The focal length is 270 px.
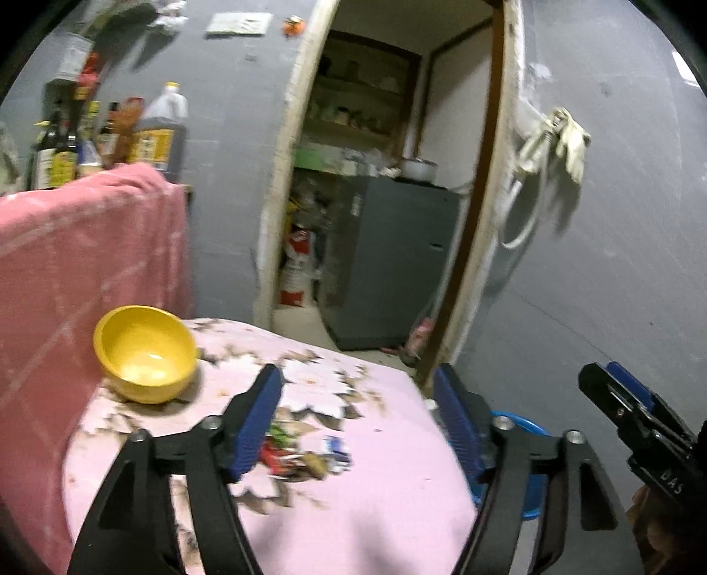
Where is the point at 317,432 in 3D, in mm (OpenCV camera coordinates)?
(-46, 164, 300)

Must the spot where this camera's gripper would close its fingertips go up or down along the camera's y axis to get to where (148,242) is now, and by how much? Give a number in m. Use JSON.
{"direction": "up", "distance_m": 0.128}

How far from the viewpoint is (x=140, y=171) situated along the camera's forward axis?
12.39 inches

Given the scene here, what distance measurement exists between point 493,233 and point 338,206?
830 millimetres

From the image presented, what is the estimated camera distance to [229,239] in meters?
0.659

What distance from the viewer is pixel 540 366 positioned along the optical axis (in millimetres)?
719

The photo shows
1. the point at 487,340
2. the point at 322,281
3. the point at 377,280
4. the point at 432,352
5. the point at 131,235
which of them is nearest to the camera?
the point at 131,235

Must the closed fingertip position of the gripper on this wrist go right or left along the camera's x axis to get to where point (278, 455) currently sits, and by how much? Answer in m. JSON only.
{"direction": "left", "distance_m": 0.077}

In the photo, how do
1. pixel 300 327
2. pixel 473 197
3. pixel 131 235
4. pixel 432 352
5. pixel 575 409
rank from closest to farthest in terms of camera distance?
pixel 131 235, pixel 575 409, pixel 473 197, pixel 432 352, pixel 300 327

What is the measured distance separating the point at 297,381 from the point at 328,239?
1285 mm

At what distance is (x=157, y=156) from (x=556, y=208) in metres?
1.112

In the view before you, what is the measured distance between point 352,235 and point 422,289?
1.428 feet

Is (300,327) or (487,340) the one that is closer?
(487,340)

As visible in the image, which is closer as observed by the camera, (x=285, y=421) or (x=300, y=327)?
(x=285, y=421)

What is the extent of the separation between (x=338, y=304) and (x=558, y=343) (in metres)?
0.983

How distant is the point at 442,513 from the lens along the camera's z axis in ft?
0.712

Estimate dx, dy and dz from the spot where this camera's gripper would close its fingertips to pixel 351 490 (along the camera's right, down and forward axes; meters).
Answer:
(-0.004, 0.169, 0.104)

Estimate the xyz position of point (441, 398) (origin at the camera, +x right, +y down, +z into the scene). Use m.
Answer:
(0.034, 0.039, 0.097)

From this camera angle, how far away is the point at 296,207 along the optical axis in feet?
5.134

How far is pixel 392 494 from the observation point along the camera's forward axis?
237 millimetres

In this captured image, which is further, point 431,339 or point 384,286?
point 384,286

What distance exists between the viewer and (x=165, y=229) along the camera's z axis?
41.0 cm

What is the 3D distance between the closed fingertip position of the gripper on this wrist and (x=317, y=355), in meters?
0.300

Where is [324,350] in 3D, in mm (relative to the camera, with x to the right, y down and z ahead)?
(-52, 88, 446)

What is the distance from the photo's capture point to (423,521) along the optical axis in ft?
0.678

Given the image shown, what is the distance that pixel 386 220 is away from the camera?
112.8cm

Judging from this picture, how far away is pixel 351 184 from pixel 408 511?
4.181 ft
